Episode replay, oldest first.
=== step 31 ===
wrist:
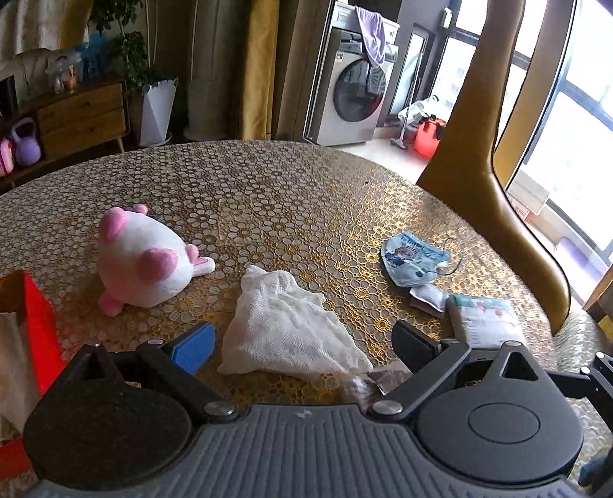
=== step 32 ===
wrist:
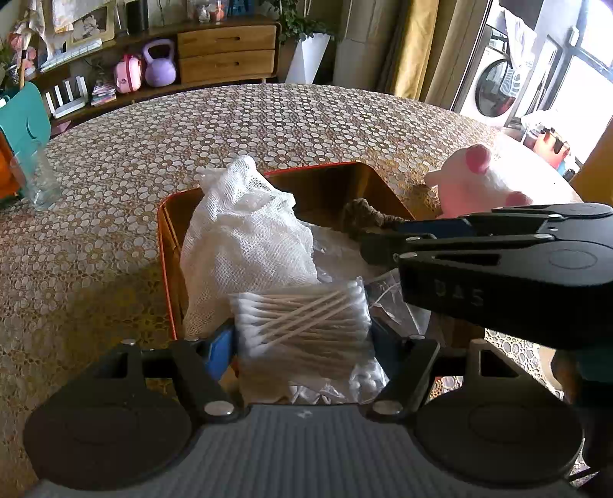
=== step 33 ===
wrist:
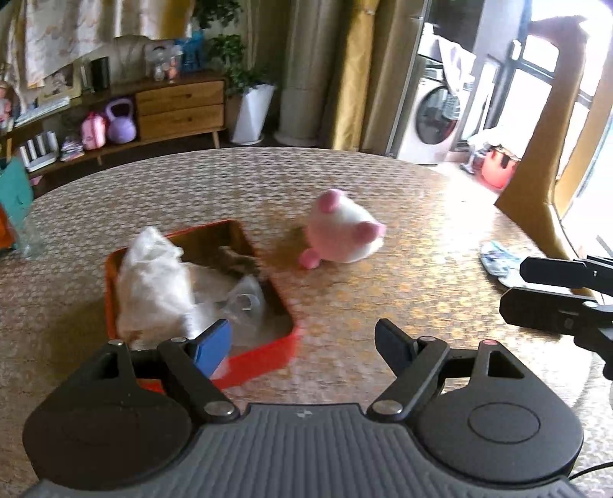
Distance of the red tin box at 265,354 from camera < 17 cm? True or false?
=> False.
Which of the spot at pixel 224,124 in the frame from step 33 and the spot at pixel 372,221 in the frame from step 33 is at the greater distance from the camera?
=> The spot at pixel 224,124 in the frame from step 33, I'd say.
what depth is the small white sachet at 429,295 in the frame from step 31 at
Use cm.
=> Close to 33.5 cm.
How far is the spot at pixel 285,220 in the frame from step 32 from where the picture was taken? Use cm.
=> Roughly 18.1 cm.
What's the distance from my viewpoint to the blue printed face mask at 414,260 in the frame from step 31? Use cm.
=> It's about 37.4 cm away.
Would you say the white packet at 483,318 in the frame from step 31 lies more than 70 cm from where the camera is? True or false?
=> False.
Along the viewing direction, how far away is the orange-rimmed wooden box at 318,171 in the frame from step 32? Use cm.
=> Maybe 23.2 cm.
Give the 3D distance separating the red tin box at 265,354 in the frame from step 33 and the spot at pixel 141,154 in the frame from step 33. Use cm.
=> Estimated: 172.0 cm.
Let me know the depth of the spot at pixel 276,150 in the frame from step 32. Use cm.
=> Maybe 34.6 cm.
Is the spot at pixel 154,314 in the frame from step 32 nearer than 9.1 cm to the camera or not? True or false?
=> False.
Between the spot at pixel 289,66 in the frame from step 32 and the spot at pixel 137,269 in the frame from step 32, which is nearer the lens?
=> the spot at pixel 137,269 in the frame from step 32
